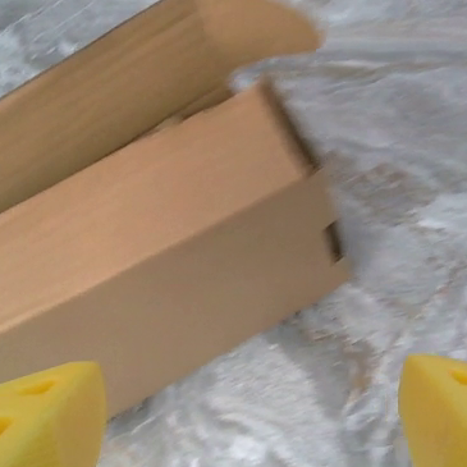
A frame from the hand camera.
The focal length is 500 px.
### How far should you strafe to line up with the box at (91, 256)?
6.6 cm to the left

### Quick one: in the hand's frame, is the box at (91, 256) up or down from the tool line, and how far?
4.3 cm down

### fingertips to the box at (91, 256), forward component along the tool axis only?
11.1 cm

